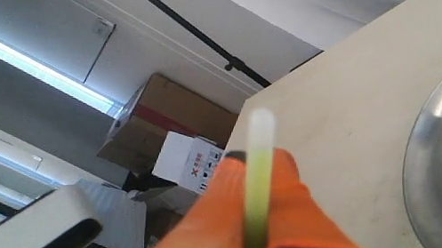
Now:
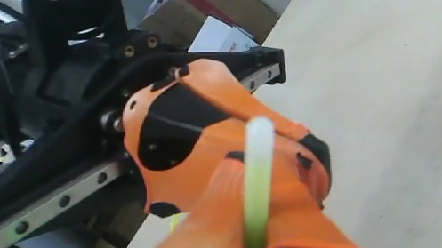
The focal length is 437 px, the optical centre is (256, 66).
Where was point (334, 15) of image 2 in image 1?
[283, 114]
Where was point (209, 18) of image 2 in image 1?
[170, 133]
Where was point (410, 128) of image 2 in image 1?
[367, 219]
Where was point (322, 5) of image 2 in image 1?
[271, 105]
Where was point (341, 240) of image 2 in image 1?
on the gripper
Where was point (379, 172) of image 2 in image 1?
out of view
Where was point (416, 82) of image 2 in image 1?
[364, 170]
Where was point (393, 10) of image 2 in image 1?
[332, 102]
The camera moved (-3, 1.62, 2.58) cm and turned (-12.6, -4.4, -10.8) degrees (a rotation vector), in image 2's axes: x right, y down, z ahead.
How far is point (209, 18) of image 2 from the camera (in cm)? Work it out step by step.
Same point in image 1: (170, 133)
Lens distortion: small
With the camera's turn undone = (170, 133) rotated by (12.6, 4.4, 10.8) degrees = (203, 23)
Shift in x = 203 - 209 = -6 px, too small to triangulate
Estimated depth ≈ 171.4 cm
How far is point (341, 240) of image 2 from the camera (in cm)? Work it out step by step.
Same point in image 1: it moves with the camera, so can't triangulate
Estimated depth ≈ 7.6 cm
